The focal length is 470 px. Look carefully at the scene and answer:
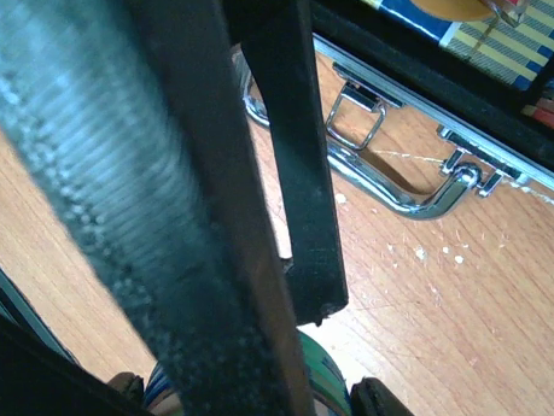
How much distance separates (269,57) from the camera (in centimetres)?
9.4

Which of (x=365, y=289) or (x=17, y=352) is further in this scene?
(x=365, y=289)

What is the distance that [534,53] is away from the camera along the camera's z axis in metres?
0.158

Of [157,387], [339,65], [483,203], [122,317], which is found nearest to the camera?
[157,387]

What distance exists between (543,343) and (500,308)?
0.022 metres

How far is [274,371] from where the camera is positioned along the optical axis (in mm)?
40

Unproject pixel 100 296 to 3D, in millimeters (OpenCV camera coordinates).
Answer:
(-101, 50, 261)

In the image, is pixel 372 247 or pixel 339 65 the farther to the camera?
pixel 372 247

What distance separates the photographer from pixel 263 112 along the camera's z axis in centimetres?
20.6

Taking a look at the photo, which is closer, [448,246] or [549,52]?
[549,52]

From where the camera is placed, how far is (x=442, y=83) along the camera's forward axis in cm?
15.8

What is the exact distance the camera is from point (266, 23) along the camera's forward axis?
3.65 inches

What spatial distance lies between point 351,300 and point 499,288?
61 millimetres

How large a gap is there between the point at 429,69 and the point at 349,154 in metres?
0.052

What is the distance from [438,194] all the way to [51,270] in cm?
21.6

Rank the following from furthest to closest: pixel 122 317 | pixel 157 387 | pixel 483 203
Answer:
1. pixel 122 317
2. pixel 483 203
3. pixel 157 387

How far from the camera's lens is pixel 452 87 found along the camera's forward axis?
15.7 centimetres

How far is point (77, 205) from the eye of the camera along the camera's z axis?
0.099 feet

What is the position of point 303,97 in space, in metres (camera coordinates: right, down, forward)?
(0.005, -0.022, 0.095)

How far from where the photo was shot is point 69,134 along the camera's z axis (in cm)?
2.9

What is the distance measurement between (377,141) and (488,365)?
108 mm

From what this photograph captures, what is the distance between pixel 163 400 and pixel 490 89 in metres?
0.143

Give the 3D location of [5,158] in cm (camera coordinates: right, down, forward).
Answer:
(-15.8, -2.9, 26.4)
